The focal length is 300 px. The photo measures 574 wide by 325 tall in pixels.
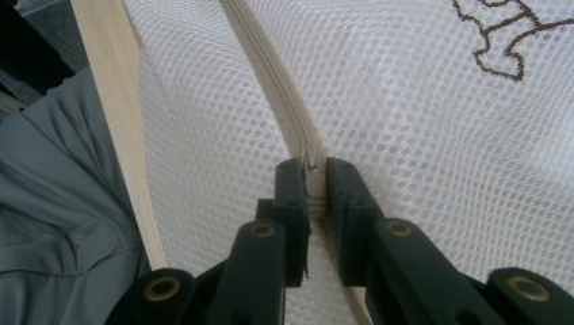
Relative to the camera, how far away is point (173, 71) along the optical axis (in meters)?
0.14

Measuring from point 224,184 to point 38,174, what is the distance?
20.1 cm

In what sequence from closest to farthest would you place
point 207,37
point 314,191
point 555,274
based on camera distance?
point 314,191 < point 555,274 < point 207,37

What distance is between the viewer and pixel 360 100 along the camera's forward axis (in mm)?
115

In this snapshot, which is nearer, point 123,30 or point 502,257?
point 502,257

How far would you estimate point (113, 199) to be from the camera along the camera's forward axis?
0.737ft

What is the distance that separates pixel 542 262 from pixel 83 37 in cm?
28.1

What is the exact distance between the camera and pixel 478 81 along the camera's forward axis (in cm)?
12.2

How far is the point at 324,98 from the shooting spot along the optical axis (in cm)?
11.4

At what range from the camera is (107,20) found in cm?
19.6

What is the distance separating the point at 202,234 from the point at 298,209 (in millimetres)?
60

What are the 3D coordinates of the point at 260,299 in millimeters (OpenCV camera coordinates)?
(-4, 24, 50)

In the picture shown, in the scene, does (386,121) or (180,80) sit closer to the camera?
(386,121)

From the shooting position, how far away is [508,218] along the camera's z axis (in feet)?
0.39

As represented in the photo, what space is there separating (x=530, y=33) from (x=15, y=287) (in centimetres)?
31.7

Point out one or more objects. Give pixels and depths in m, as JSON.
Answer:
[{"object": "zip slider", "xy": [312, 163], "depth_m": 0.100}, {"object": "beige zipper", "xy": [271, 81], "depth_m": 0.124}]

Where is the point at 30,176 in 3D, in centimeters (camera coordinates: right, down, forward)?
(-19.6, 1.1, 22.3)

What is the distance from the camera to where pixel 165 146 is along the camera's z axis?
141 mm
